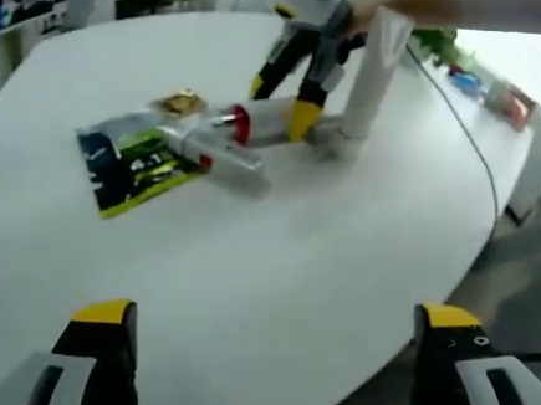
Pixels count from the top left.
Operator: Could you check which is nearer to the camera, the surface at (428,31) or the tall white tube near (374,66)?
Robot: Should be the tall white tube near (374,66).
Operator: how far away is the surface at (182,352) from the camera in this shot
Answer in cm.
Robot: Its depth is about 15.3 cm.
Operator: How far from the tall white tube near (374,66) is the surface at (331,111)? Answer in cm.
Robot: About 18.0 cm, straight-line.
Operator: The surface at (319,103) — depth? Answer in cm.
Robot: Its depth is about 26.6 cm.
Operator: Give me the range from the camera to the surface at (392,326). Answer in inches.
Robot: Looks like 7.3 in.
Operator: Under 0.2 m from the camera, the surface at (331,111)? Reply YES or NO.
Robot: NO
